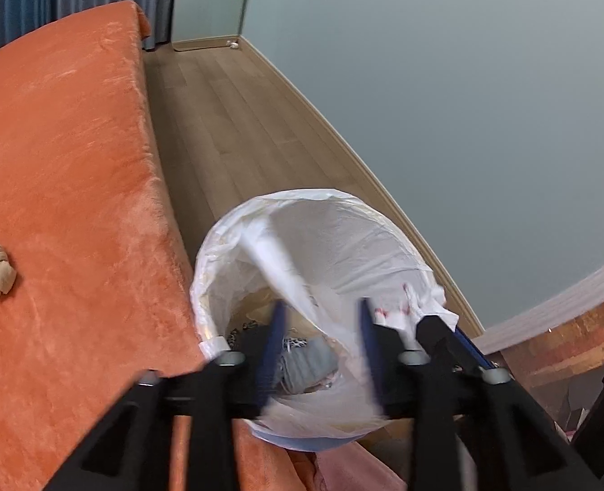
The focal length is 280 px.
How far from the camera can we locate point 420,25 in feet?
2.018

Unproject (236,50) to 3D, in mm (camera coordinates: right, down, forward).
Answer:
(-471, -1308, 1512)

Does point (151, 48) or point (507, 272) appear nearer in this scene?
point (507, 272)

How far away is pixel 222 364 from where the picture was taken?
85 millimetres

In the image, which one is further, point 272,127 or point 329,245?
point 272,127

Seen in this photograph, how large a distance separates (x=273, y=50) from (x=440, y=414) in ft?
5.571

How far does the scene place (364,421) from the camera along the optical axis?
0.630ft

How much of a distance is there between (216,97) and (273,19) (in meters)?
0.602

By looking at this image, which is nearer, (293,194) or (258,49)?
(293,194)

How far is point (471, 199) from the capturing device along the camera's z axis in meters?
0.748

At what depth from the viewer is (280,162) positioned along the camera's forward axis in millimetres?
1058

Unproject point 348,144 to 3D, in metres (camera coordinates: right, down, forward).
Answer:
(0.196, -0.427, 1.113)

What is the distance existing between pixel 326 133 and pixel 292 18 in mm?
677

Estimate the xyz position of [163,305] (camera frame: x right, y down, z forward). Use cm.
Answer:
(-13.2, 5.7, 23.5)

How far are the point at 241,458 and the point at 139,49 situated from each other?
2.893 ft

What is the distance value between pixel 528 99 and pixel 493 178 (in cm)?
26.8

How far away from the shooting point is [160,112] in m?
1.035

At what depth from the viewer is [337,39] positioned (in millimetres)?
915

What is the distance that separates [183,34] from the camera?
4.392ft

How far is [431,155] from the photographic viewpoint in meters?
0.814

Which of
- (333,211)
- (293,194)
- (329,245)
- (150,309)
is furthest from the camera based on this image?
(329,245)

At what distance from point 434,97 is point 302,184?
569 mm

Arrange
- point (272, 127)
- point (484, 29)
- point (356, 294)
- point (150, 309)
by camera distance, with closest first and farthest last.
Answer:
point (150, 309)
point (356, 294)
point (484, 29)
point (272, 127)
